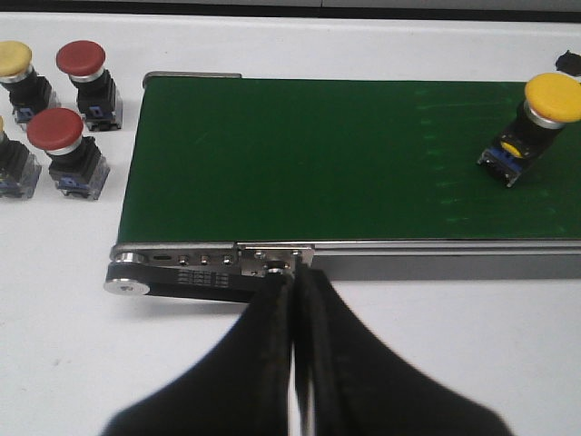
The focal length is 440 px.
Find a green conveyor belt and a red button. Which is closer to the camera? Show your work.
Green conveyor belt: at (242, 159), depth ≈ 32.7 cm
Red button: at (82, 58), depth ≈ 36.2 cm
Comparison: 32.7 < 36.2
Closer to the camera: green conveyor belt
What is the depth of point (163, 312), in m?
0.334
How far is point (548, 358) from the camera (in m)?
0.330
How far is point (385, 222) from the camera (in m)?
0.305
